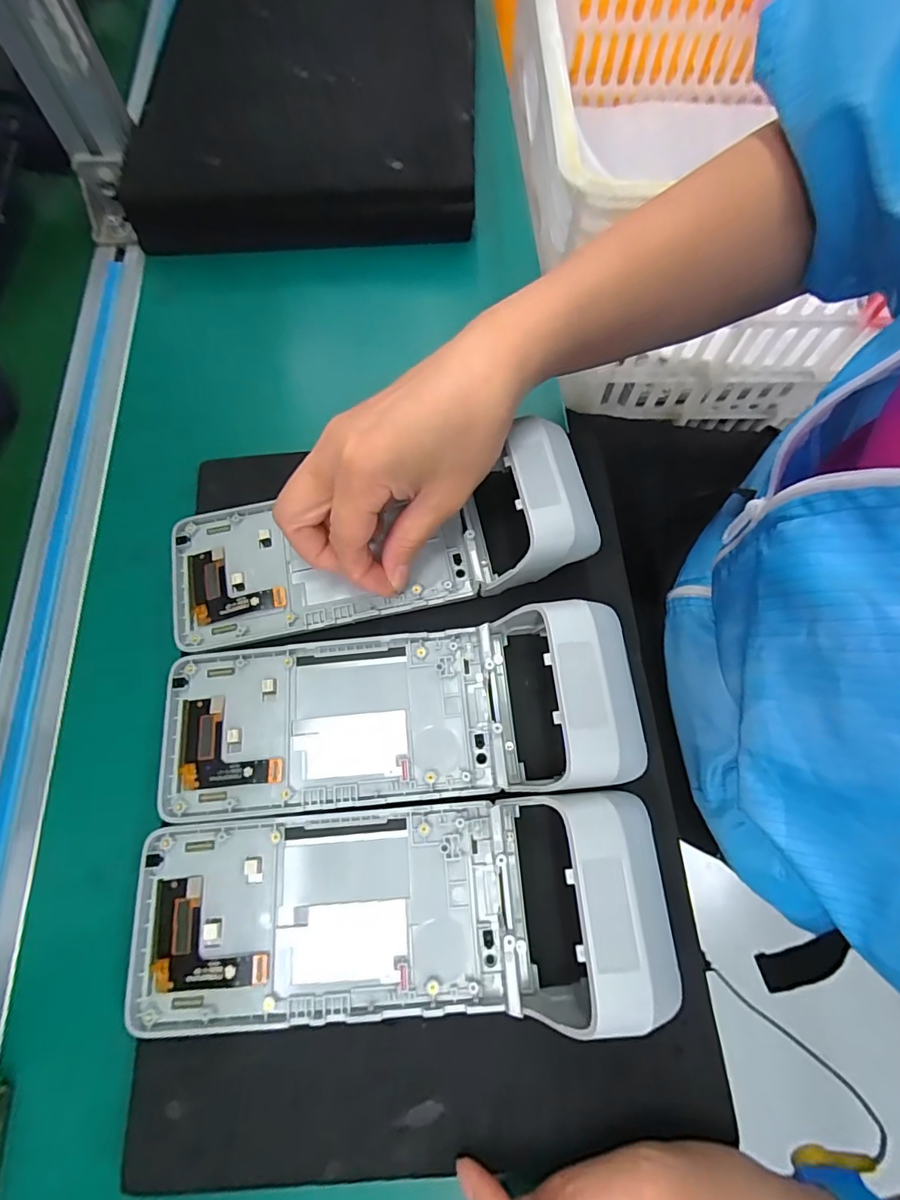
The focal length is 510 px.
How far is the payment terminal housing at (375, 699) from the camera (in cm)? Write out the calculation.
Opposite edges: (161, 737), (635, 690)
Real size ≈ 22.5 cm
Size in the image = √((635 - 161)² + (737 - 690)²) = 476 px
Distance from the camera = focal length × real size / size in the image = 510 × 22.5 / 476 = 24.1 cm
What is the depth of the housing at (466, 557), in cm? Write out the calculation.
Opposite edges: (172, 607), (584, 484)
Real size ≈ 23.9 cm
Size in the image = √((584 - 172)² + (607 - 484)²) = 430 px
Distance from the camera = focal length × real size / size in the image = 510 × 23.9 / 430 = 28.3 cm
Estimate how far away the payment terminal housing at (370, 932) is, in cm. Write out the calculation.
Opposite edges: (133, 915), (668, 915)
Real size ≈ 22.5 cm
Size in the image = 668 - 133 = 535 px
Distance from the camera = focal length × real size / size in the image = 510 × 22.5 / 535 = 21.4 cm
